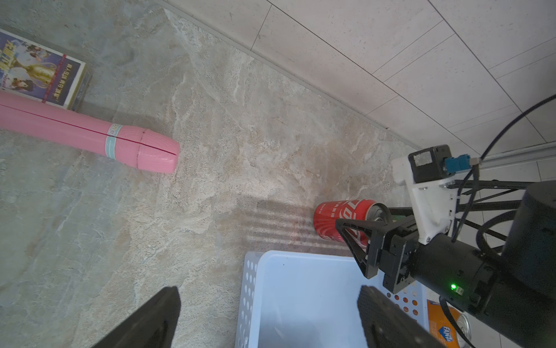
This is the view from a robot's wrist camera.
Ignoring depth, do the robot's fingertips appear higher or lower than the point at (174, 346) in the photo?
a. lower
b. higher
b
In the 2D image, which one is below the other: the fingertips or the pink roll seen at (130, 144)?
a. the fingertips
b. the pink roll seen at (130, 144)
a
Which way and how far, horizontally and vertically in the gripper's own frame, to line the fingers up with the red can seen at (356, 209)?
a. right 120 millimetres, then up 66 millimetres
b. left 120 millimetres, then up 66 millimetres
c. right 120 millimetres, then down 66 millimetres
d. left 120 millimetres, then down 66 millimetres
c
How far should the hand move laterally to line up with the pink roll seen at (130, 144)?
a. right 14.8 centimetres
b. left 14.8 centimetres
b
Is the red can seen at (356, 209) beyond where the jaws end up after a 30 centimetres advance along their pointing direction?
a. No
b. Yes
a
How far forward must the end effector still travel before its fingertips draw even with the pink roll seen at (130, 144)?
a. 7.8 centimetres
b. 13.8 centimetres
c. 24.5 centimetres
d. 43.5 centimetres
b
